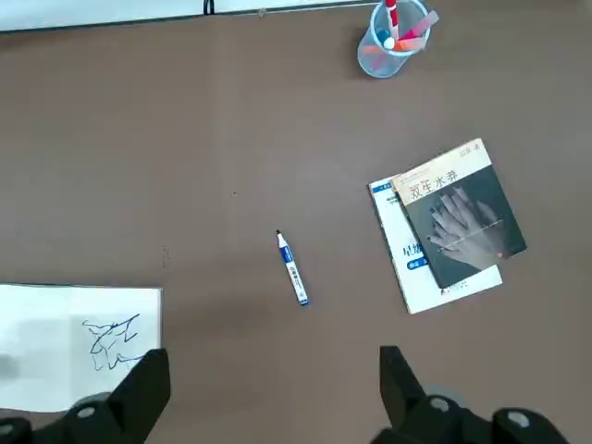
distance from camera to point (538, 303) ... 0.636 m
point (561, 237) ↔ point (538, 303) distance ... 0.126 m
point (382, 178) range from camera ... 0.623 m
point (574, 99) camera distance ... 0.629 m
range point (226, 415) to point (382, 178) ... 0.498 m
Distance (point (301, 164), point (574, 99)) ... 0.499 m
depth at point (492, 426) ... 0.093 m
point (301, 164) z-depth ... 0.618 m
